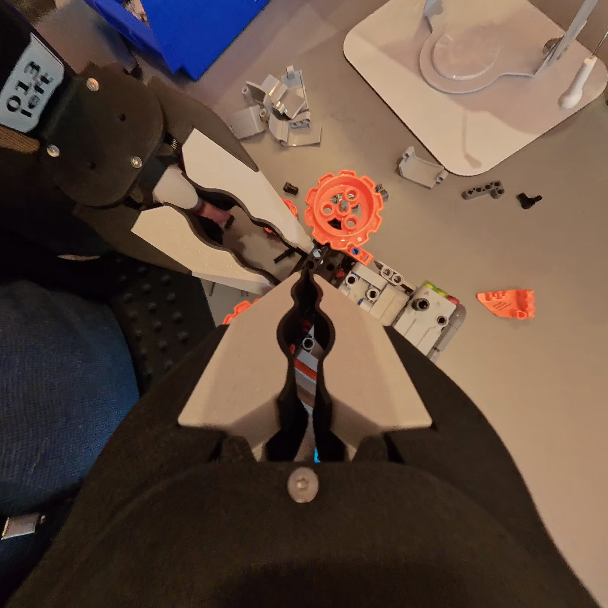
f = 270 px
1. How far into the scene is the surface at column 348, row 30, counting from the camera? Use centimeters. Answer in a sentence.
The camera's distance to the surface at column 348, row 30 comes out to 30.4 centimetres.
2. How far into the scene is the surface at column 258, row 2, counting from the camera? Use centimeters. Answer in a sentence.
The camera's distance to the surface at column 258, row 2 comes out to 32.1 centimetres.
3. How far into the scene is the surface at column 295, row 206, counting from the camera? Use centimeters. Answer in a sentence.
The camera's distance to the surface at column 295, row 206 comes out to 27.8 centimetres.
4. How far into the scene is the surface at column 100, row 184, counting from the camera? Use centimeters. Answer in a sentence.
The camera's distance to the surface at column 100, row 184 comes out to 14.4 centimetres.
5. How far into the scene is the surface at column 521, row 552, counting from the camera? Use centimeters. Answer in a sentence.
The camera's distance to the surface at column 521, row 552 comes out to 4.2 centimetres.
6. How far into the scene is the surface at column 65, row 96, counting from the camera? Use centimeters. Answer in a sentence.
The camera's distance to the surface at column 65, row 96 comes out to 13.8 centimetres.
